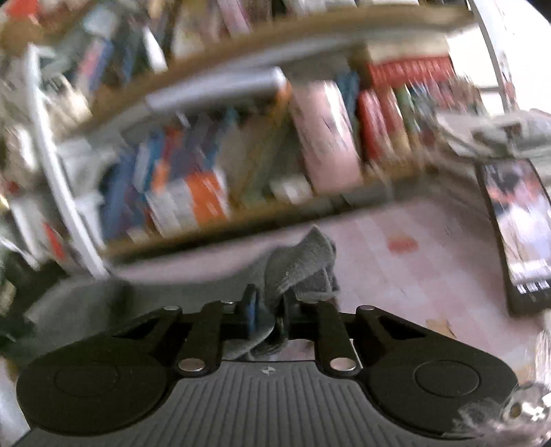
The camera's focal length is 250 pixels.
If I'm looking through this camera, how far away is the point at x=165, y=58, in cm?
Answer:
Approximately 39.8 cm
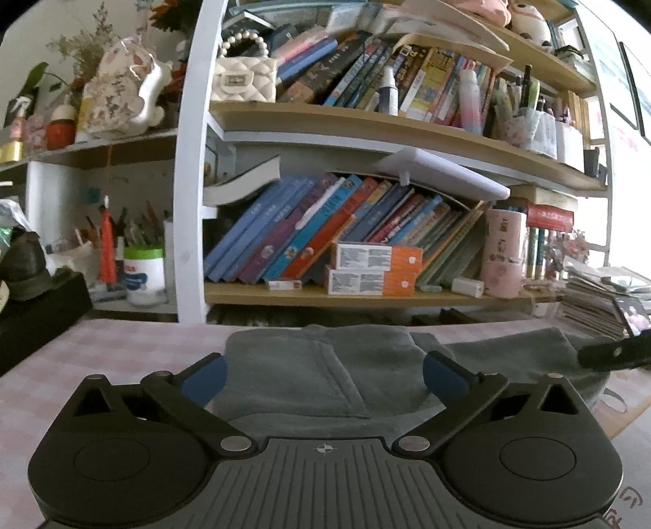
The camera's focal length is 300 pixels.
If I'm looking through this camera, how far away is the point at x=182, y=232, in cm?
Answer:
Approximately 39.1 cm
